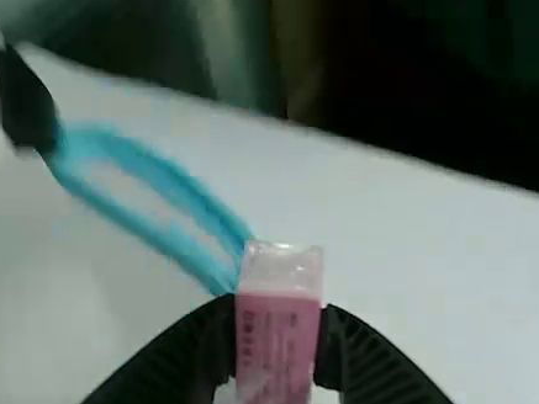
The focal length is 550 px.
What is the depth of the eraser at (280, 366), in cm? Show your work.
Real size ~ 1.8 cm
Endpoints: (236, 363), (314, 370)
Size in the image = sqrt((314 - 236)**2 + (370 - 363)**2) = 78 px
Depth = focal length * real size / size in the image = 550 * 1.8 / 78 = 12.7 cm
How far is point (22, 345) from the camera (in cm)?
38.2
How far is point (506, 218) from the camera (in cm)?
42.3
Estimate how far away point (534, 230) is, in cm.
41.4
